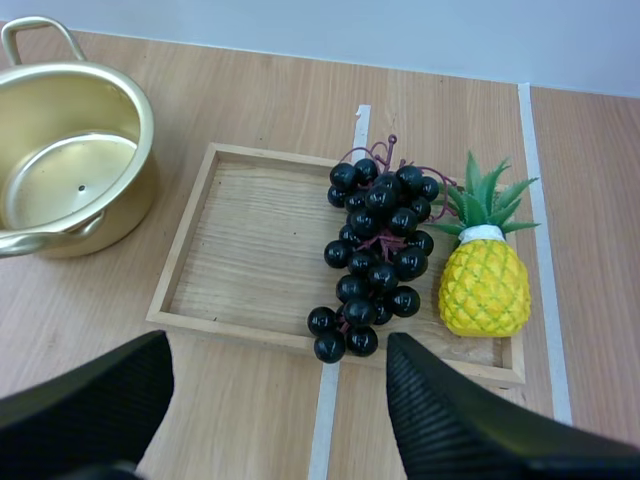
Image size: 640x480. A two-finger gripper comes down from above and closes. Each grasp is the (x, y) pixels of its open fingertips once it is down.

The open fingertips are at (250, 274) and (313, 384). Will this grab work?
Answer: No

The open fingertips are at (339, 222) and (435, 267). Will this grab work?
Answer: Yes

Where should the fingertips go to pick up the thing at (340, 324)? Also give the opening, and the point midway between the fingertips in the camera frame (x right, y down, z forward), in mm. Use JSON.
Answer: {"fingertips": [[325, 223], [445, 254]], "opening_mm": 89, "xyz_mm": [44, -4, 278]}

